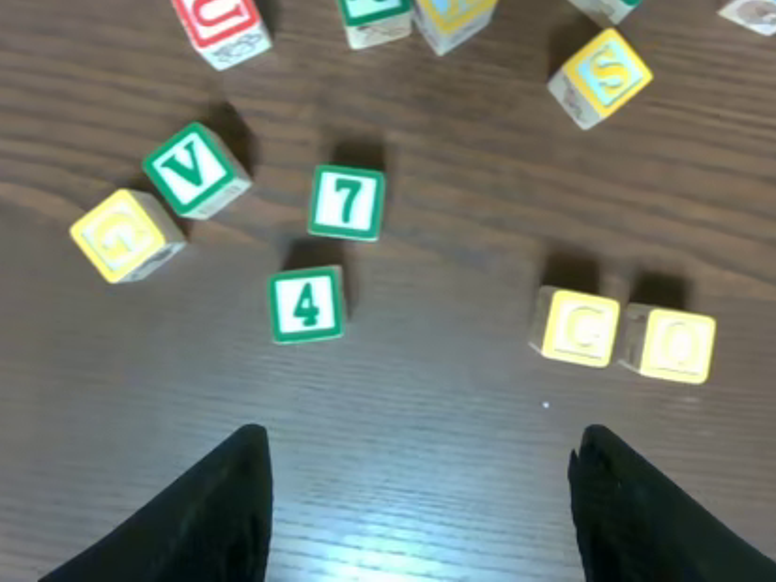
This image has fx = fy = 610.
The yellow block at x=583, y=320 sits two hundred sixty-seven millimetres from the camera.
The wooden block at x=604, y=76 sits two hundred sixty-eight millimetres from the camera.
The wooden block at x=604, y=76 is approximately thirty-nine millimetres in width.
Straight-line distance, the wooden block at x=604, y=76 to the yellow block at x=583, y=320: one hundred eight millimetres.
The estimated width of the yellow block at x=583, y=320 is thirty millimetres.
